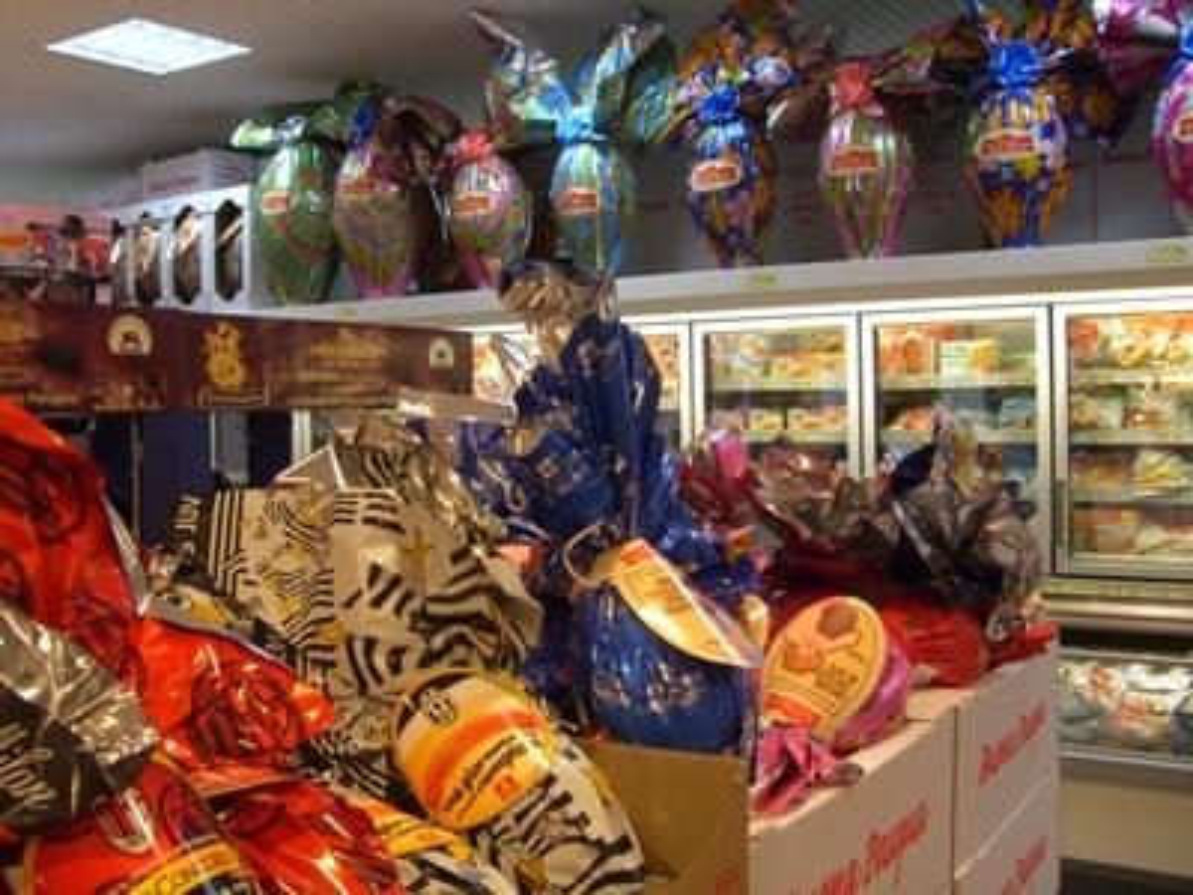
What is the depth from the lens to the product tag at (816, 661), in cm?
145.0
